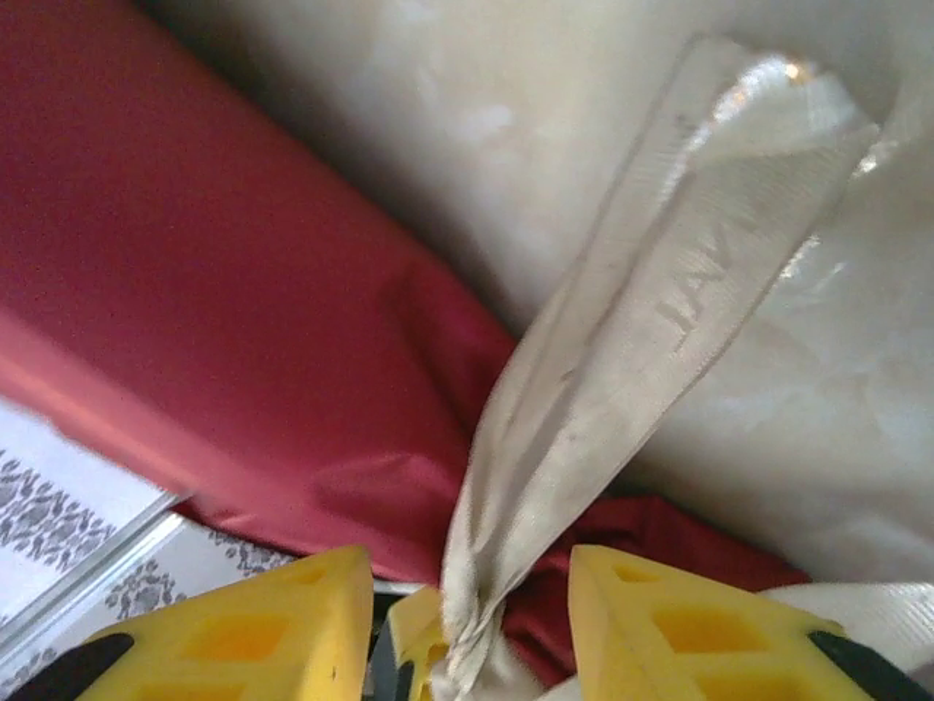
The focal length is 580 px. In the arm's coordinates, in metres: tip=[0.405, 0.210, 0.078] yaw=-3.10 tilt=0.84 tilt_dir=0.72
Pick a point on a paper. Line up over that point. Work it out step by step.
Paper: at (219, 322)
Going straight down, the gripper lands at: (614, 403)
Error right in the image ~ -0.067 m
Error up in the image ~ 0.010 m
Image right, in the arm's axes = (cos(yaw), sin(yaw)) = (cos(-3.10), sin(-3.10)) = (-0.999, -0.042)
Image up, in the arm's axes = (-sin(yaw), cos(yaw)) = (0.042, -0.999)
Move = error right * image right + error up * image up = -0.067 * (-0.999, -0.042) + 0.010 * (0.042, -0.999) = (0.067, -0.007) m
Goal = tip + move = (0.405, 0.210) + (0.067, -0.007) = (0.472, 0.203) m
Distance to move = sqrt(0.067**2 + (-0.007)**2) = 0.067 m
Lined up before the move (within 0.02 m)? 0.067 >= 0.02, so no
